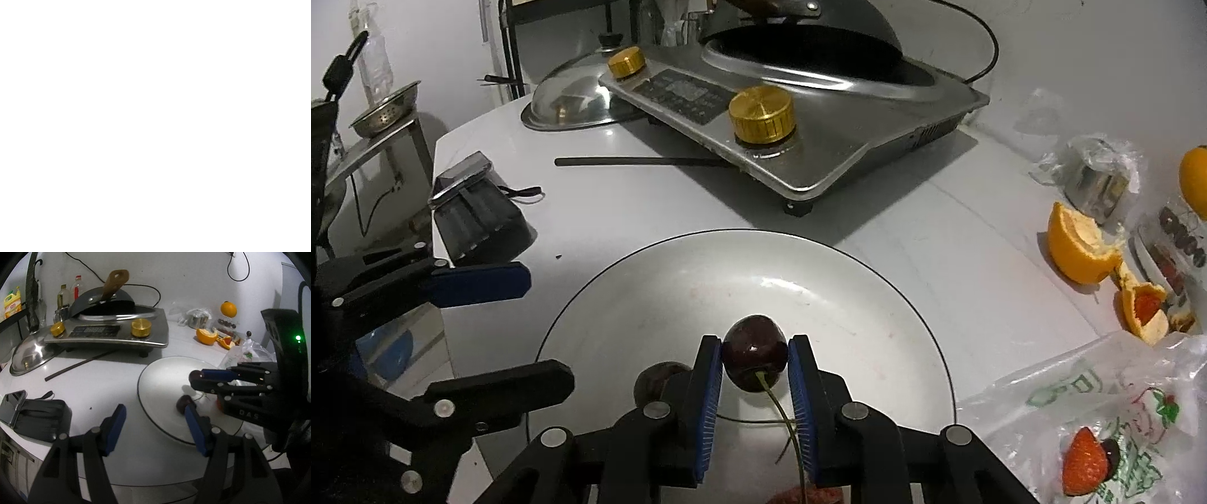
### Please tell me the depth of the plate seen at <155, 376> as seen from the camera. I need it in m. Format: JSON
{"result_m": 0.212}

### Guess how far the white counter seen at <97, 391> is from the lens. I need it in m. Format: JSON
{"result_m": 0.191}

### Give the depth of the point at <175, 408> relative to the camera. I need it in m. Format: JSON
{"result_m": 0.175}

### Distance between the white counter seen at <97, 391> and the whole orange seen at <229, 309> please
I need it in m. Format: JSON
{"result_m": 0.668}

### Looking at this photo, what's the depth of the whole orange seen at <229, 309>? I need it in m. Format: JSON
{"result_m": 0.454}

